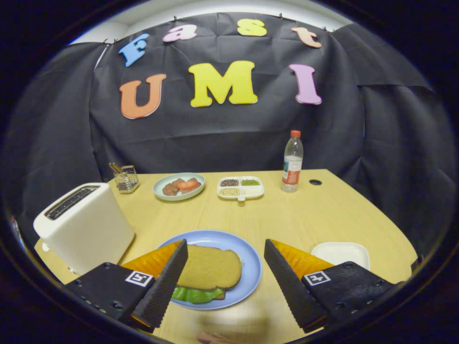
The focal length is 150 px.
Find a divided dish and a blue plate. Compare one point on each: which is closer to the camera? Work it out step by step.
Divided dish: at (241, 188), depth ~ 53.0 cm
Blue plate: at (251, 274), depth ~ 19.8 cm
Comparison: 19.8 < 53.0
Answer: blue plate
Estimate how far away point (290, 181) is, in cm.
49.5
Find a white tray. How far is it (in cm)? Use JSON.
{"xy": [341, 253], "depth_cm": 21.1}
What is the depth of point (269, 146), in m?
0.80
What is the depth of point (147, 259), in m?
0.09
